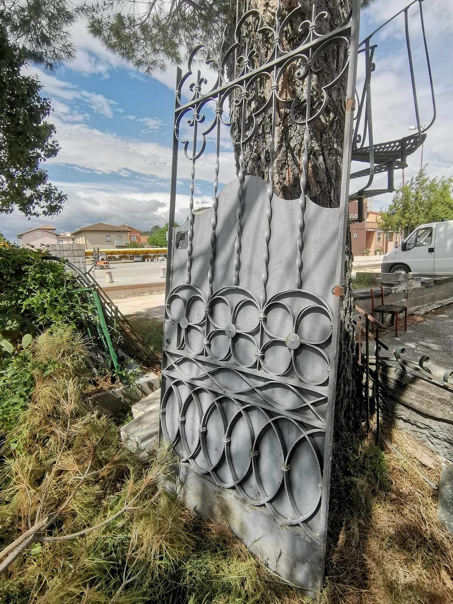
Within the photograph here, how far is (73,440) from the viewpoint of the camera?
209 cm

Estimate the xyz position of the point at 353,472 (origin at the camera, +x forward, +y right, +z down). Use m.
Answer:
(1.92, 0.81, 1.09)

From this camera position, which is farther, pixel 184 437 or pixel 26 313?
pixel 26 313

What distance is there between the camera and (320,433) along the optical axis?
4.59ft

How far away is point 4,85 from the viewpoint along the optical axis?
12.4 ft

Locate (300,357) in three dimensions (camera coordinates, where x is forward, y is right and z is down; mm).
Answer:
(1455, 358, 268)

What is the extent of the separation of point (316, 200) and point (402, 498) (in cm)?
189

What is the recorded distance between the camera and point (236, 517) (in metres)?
1.71

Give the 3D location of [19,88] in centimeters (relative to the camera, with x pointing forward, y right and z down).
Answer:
(390, -267, -276)

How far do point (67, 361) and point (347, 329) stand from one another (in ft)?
7.30

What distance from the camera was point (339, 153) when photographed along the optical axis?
1.92 metres

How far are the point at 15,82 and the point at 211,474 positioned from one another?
16.7ft

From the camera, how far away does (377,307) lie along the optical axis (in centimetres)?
491

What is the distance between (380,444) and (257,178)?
201 centimetres

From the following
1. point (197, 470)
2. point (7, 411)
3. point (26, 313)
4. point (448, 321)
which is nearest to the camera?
point (197, 470)

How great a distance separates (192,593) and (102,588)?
42 cm

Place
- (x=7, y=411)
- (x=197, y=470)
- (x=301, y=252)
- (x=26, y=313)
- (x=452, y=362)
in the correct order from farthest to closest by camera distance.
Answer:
(x=452, y=362)
(x=26, y=313)
(x=7, y=411)
(x=197, y=470)
(x=301, y=252)

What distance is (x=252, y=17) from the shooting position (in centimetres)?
189

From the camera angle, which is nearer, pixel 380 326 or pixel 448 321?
pixel 380 326

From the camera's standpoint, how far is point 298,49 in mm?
1385

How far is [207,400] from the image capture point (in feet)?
6.11

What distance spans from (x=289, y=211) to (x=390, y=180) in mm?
1728

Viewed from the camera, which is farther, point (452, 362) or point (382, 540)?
point (452, 362)
